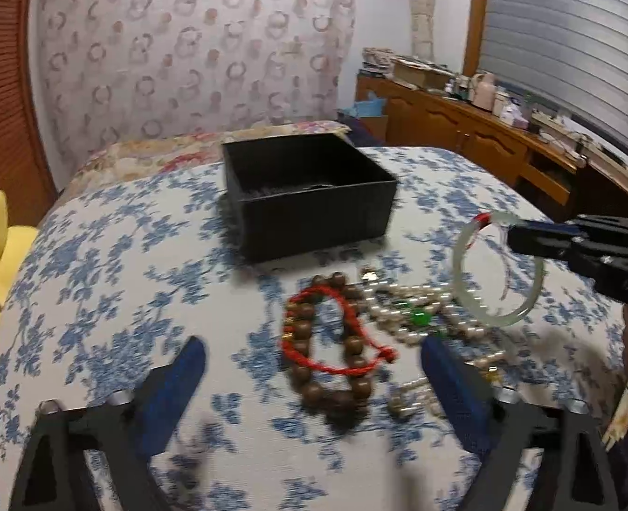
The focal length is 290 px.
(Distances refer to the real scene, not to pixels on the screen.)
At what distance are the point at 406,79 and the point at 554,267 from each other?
181.6 centimetres

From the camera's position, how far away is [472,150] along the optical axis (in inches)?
50.79

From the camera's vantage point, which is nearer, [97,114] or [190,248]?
[190,248]

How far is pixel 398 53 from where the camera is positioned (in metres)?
1.908

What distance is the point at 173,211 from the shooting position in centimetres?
27.3

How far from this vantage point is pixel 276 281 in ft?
0.685

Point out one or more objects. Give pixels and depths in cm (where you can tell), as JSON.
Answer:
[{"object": "pearl necklace", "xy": [412, 310]}, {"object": "wooden cabinet", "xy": [477, 128], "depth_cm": 122.1}, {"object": "open black box", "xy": [309, 193], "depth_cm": 19.7}, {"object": "brown wooden bead bracelet", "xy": [337, 347]}]

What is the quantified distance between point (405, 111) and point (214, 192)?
1.778m

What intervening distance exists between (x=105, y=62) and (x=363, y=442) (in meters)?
2.230

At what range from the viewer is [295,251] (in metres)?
0.228

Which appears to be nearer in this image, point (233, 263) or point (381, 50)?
point (233, 263)

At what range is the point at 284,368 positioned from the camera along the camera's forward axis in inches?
6.17

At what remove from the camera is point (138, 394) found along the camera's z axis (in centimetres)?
6.8

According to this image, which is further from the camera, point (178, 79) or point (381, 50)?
point (381, 50)

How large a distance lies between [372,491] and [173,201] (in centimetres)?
31.4

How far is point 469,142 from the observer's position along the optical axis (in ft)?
4.231

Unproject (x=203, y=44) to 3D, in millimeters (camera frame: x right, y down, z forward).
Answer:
(-743, -1417, 1434)

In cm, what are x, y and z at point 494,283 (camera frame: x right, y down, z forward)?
(16.0, 2.5, 21.7)
